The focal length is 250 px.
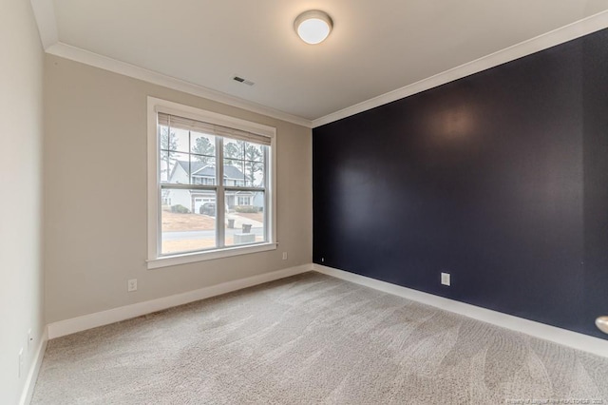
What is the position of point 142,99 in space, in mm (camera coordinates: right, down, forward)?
(-1735, -1110, 2721)

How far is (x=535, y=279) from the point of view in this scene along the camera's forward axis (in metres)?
2.25

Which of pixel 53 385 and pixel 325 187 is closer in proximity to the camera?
pixel 53 385

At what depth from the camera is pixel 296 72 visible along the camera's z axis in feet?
9.07

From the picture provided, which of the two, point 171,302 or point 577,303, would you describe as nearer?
point 577,303

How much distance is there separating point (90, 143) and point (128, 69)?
2.79 ft

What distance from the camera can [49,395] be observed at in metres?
1.58

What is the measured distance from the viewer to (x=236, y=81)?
2.95 m

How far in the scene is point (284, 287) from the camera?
3518 mm

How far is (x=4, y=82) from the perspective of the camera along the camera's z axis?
1232 mm

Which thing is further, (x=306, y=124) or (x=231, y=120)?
(x=306, y=124)

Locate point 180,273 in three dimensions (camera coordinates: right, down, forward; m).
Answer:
(-1.45, 0.83, 2.96)

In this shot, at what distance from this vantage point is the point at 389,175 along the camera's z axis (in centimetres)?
336

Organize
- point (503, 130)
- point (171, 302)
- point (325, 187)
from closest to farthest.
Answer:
point (503, 130) < point (171, 302) < point (325, 187)

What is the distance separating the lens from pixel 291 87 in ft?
10.3

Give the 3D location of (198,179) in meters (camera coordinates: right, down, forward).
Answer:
(-1.34, -0.29, 3.20)

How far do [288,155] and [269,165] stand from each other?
1.31 ft

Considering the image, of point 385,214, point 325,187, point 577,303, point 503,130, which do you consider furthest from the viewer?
point 325,187

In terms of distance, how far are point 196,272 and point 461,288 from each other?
9.92 feet

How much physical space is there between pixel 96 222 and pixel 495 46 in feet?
13.5

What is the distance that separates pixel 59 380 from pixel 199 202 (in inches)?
77.4

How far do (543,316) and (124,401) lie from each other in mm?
3250

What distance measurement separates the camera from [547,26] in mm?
2064
